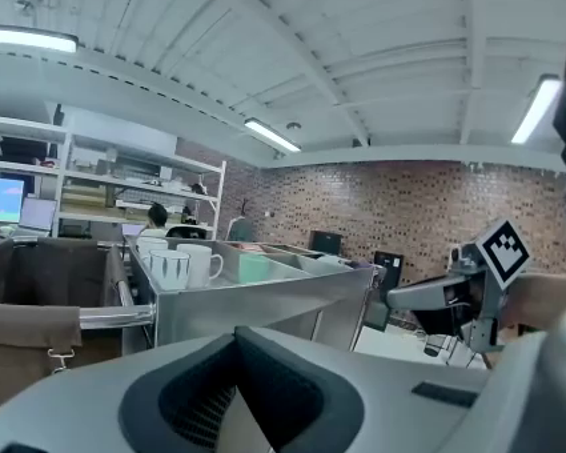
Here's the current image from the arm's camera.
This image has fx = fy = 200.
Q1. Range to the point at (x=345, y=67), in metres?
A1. 1.831m

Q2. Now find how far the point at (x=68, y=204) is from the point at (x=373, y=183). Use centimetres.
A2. 403.9cm

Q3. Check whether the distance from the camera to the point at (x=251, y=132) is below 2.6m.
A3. no

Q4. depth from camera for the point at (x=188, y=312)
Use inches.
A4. 8.1in

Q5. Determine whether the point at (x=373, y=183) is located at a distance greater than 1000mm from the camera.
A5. yes

